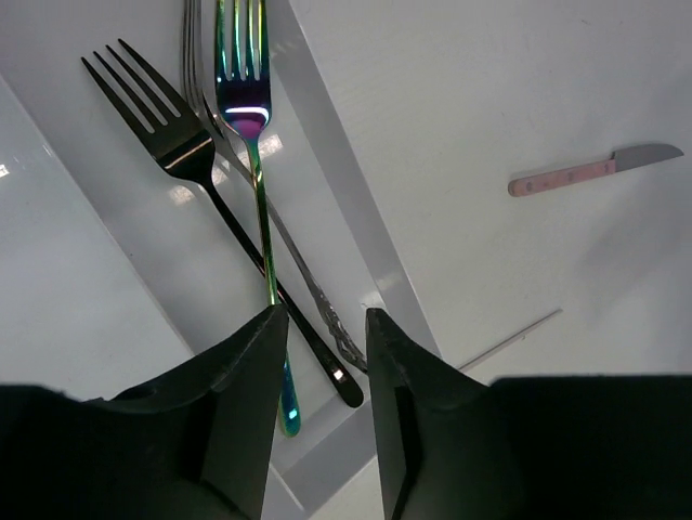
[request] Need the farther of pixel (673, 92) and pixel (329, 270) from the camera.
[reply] Pixel (673, 92) is the more distant one.
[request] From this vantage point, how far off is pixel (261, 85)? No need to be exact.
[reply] 18 cm or so.
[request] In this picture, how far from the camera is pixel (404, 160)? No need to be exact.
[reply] The depth is 24 cm.
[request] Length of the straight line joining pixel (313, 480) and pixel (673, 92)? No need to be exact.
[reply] Around 44 cm.
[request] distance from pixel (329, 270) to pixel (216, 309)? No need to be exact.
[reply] I get 6 cm.
